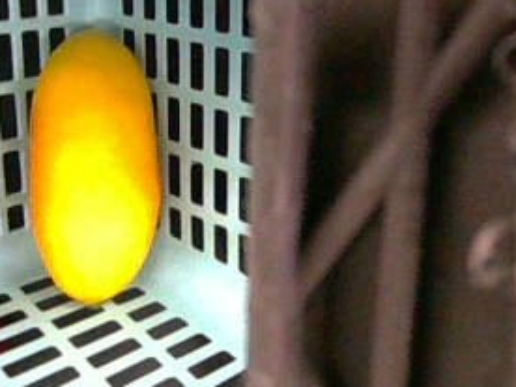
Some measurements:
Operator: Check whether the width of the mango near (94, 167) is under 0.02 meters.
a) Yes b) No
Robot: b) No
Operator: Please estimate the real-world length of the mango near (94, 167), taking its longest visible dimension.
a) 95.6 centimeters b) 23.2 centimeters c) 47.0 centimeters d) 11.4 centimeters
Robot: d) 11.4 centimeters
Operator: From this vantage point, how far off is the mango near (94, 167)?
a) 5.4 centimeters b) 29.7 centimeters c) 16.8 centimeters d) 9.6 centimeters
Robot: b) 29.7 centimeters
